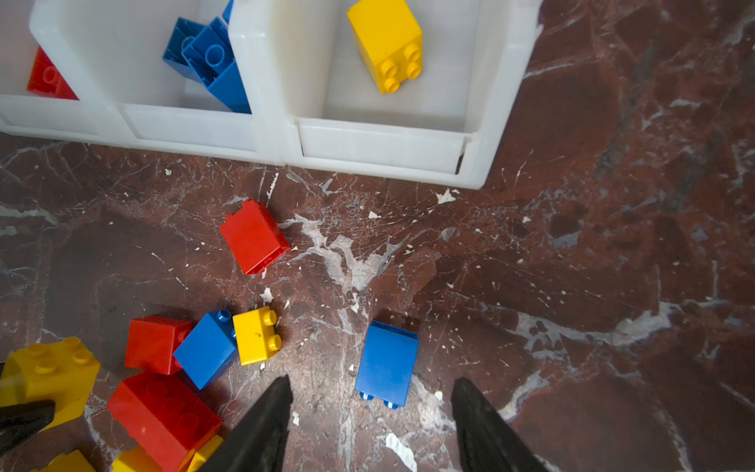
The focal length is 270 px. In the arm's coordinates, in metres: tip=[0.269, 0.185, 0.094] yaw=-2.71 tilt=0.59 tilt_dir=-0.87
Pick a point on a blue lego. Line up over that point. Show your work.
Blue lego: pixel (391, 345)
Where the gripper would land: (386, 337)
Offset right in the image ≈ 0.003 m
Offset up in the image ≈ -0.005 m
Image right, in the arm's axes = (cos(yaw), sin(yaw)) = (cos(-2.71), sin(-2.71)) = (-0.908, -0.418)
Image up, in the arm's axes = (-sin(yaw), cos(yaw)) = (0.418, -0.908)
Move = offset right × image right + offset up × image up = 0.003 × (-0.908, -0.418) + (-0.005) × (0.418, -0.908) = (-0.005, 0.003) m
Target = tip + move = (0.269, 0.185) + (-0.005, 0.003) = (0.264, 0.188) m
Length of the move = √((-0.005)² + 0.003²) = 0.006 m
Lined up before the move (within 0.02 m)? 0.006 < 0.02, so yes
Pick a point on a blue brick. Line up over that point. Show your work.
Blue brick: pixel (208, 53)
Where the gripper would land: (386, 337)
Offset right in the image ≈ -0.104 m
Offset up in the image ≈ 0.164 m
Image right, in the arm's axes = (cos(yaw), sin(yaw)) = (cos(-2.71), sin(-2.71)) = (-0.908, -0.418)
Image up, in the arm's axes = (-sin(yaw), cos(yaw)) = (0.418, -0.908)
Move = offset right × image right + offset up × image up = -0.104 × (-0.908, -0.418) + 0.164 × (0.418, -0.908) = (0.163, -0.105) m
Target = tip + move = (0.269, 0.185) + (0.163, -0.105) = (0.432, 0.080) m
Length of the move = √(0.163² + (-0.105)²) = 0.194 m
Lined up before the move (within 0.02 m)? 0.194 ≥ 0.02, so no
